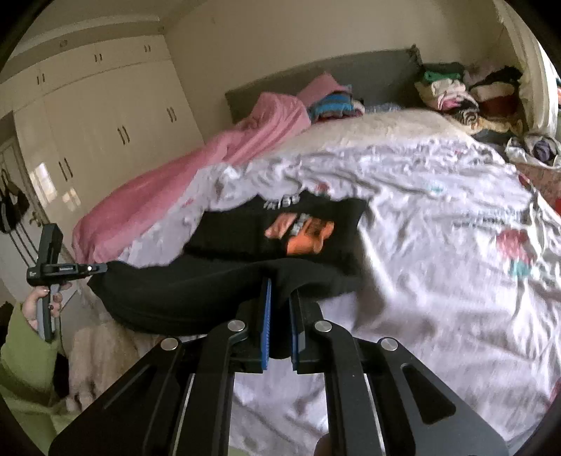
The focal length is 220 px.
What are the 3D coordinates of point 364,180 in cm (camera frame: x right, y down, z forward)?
(21.3, -12.2, 49.3)

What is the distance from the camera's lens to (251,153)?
1141mm

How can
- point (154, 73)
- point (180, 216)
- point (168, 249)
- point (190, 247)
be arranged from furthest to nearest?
point (154, 73) > point (180, 216) > point (168, 249) > point (190, 247)

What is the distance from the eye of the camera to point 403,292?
21.6 cm

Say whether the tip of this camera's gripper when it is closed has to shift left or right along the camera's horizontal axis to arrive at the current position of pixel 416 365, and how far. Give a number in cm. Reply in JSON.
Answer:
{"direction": "right", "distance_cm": 4.5}

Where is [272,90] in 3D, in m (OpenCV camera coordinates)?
(-0.066, -1.472, 1.932)

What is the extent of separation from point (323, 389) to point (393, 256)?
0.205 meters

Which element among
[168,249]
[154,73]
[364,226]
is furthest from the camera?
[154,73]

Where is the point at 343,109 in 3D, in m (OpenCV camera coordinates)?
(0.525, -0.974, 1.483)

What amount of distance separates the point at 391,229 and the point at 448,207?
0.135 metres

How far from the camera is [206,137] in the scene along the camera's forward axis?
2798mm

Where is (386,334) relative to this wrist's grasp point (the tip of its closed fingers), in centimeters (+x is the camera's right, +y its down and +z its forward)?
(11.5, 7.6, 6.2)

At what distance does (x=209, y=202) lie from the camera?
722 mm

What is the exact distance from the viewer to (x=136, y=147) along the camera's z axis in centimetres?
194.2

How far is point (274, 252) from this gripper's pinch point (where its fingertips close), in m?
0.226

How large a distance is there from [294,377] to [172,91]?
10.781 ft

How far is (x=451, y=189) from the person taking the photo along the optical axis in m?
0.356

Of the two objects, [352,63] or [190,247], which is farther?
[352,63]

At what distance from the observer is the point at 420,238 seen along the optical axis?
286 mm

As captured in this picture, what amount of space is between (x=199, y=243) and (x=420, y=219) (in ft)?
1.449

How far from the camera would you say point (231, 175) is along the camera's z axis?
878mm

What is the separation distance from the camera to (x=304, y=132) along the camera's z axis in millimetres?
1374

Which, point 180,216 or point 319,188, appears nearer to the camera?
point 319,188

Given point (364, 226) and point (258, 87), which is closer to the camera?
point (364, 226)

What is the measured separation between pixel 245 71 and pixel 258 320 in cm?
274.4

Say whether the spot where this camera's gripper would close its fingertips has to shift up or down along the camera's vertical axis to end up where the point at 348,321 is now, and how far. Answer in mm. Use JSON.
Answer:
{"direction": "down", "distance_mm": 67}

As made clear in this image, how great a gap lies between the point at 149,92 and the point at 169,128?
60.0 cm
